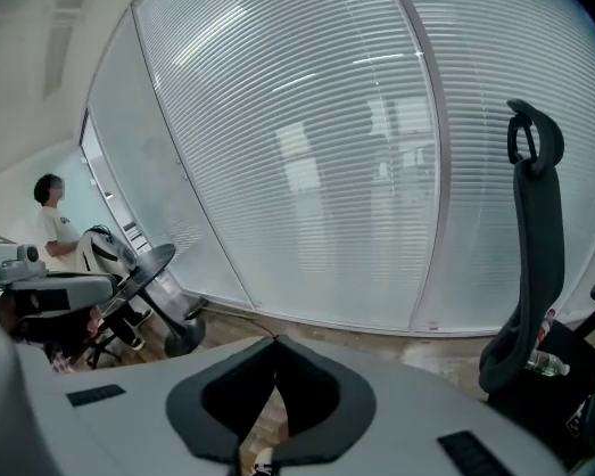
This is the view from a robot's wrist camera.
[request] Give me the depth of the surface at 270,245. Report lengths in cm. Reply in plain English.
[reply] From the viewpoint of this photo, the surface at 270,245 is 89.2 centimeters away.
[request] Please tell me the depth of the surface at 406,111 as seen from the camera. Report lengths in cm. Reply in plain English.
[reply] The surface at 406,111 sits 43.0 centimeters from the camera.
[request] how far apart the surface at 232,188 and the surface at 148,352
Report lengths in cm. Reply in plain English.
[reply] Between the surface at 232,188 and the surface at 148,352, the distance is 164.6 centimeters.
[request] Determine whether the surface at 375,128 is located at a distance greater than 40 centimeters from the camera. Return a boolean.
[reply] True
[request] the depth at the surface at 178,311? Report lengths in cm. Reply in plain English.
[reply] The surface at 178,311 lies at roughly 144.9 centimeters from the camera.
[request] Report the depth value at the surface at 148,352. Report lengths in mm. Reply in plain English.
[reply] The camera sees the surface at 148,352 at a depth of 1016 millimeters.
